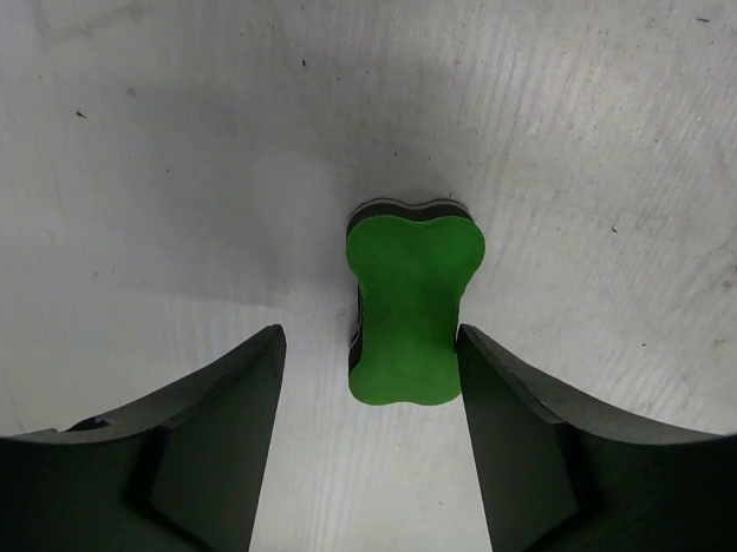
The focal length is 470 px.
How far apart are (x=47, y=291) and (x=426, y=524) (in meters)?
0.197

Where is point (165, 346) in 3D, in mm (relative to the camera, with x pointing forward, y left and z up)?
(171, 75, -26)

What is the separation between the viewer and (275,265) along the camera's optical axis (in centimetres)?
15.4

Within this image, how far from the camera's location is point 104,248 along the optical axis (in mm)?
150

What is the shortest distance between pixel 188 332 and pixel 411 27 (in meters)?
0.124

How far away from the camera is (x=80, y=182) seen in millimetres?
139

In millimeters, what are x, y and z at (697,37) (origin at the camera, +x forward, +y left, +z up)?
(120, -86, 63)

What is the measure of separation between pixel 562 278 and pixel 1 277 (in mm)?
190

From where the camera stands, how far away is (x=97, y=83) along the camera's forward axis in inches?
4.94

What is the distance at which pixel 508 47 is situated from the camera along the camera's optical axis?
121 mm

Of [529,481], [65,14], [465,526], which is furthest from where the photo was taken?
[465,526]

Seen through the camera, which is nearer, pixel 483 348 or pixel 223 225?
pixel 483 348

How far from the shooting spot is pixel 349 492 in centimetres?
21.6

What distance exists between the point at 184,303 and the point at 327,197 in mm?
64

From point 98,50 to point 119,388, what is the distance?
123 mm

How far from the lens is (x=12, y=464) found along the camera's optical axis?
0.138 ft

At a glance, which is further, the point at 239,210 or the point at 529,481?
the point at 239,210

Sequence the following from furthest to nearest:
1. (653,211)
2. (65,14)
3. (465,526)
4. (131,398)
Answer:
(465,526), (131,398), (653,211), (65,14)

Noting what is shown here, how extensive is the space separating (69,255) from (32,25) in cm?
6.7

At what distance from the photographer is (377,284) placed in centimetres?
13.6

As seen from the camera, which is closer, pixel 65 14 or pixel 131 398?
pixel 65 14

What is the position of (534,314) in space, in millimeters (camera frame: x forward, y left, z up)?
(165, -59, -14)

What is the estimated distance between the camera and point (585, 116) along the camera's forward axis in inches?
5.11
